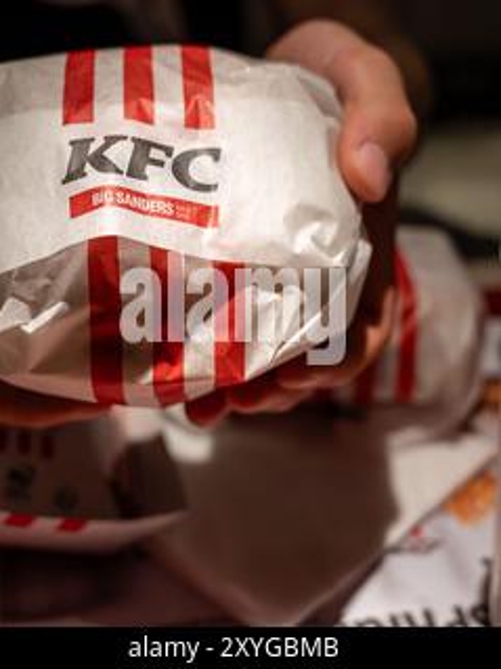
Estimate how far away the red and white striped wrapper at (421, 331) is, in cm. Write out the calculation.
Edges: (441, 230), (369, 404)
Physical span: about 14.1 cm
Span in pixels = sqrt((441 - 369)^2 + (404 - 230)^2) = 188 px
Focal length: about 1000 px
Distance = focal length * physical span / span in pixels = 1000 * 14.1 / 188 = 75.0 cm
